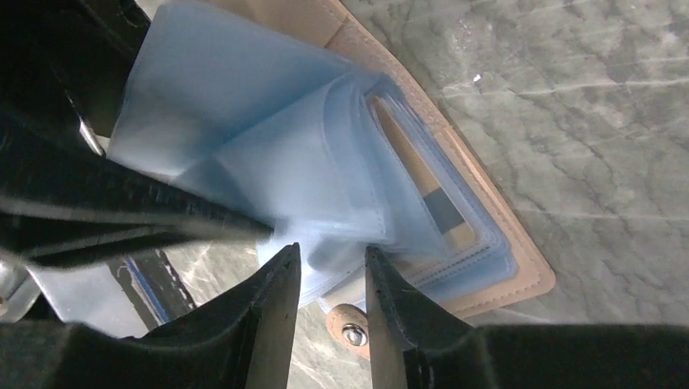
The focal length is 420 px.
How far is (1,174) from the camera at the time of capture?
83 millimetres

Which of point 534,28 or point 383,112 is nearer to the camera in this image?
point 534,28

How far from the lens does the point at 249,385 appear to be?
72mm

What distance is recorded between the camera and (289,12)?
14.3 cm

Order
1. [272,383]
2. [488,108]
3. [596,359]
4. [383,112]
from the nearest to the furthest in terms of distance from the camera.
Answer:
[596,359] < [272,383] < [488,108] < [383,112]

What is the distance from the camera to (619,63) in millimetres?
93

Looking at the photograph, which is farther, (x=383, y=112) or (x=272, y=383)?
(x=383, y=112)

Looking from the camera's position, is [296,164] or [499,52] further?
[296,164]

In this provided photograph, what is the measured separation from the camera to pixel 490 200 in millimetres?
126

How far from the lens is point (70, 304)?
0.588 m

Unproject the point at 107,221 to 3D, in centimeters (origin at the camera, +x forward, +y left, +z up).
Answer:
(10.8, 6.2, -0.7)

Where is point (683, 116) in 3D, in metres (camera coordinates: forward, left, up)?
(0.090, -0.075, 0.017)

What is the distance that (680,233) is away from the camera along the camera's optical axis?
0.099 metres

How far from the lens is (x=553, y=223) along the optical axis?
0.117 meters

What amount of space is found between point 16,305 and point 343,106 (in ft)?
3.479

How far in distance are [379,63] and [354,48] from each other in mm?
10

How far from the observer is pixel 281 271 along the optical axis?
4.48 inches

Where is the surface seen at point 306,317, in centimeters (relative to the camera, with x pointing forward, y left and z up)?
(21.7, 2.0, -6.5)

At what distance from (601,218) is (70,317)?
2.435ft

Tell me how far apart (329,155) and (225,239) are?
4.6 centimetres

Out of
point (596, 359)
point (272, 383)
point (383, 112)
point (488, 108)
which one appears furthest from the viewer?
point (383, 112)

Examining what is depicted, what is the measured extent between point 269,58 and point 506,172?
77mm

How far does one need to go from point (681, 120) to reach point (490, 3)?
51 mm
